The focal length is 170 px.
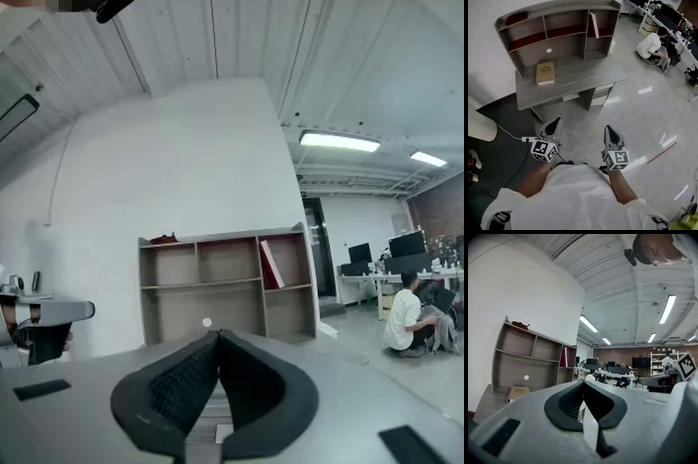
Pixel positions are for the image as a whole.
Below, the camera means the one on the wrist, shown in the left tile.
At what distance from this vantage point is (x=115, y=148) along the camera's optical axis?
1158 millimetres

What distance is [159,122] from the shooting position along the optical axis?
121.9cm

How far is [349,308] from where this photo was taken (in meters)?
3.385

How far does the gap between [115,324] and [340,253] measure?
4478mm

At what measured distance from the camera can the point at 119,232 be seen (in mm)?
986

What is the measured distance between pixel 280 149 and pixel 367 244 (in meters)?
2.865

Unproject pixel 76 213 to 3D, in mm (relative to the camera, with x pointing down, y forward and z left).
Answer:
(-168, 1015, 1177)

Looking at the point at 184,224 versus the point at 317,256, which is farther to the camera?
the point at 317,256

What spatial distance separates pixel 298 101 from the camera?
172.3 centimetres

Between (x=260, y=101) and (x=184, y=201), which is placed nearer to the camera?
(x=184, y=201)

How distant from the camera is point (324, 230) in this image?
12.962 feet

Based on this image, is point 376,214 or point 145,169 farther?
point 376,214

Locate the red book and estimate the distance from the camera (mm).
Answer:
(271, 262), 782 mm

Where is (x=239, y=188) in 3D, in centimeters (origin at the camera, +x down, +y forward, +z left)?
(-27.6, 107.3, -4.8)

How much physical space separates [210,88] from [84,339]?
2.302 metres

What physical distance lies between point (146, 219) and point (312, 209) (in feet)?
13.417

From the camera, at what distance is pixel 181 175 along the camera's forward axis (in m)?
1.090

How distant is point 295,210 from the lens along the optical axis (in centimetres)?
104.8
